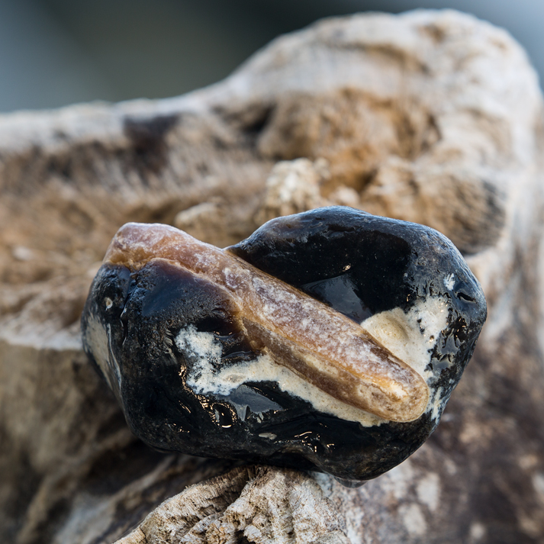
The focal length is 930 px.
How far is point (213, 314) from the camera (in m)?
0.147
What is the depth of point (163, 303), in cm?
14.8
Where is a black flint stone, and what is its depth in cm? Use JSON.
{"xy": [261, 407], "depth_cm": 14.8}
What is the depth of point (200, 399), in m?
0.147
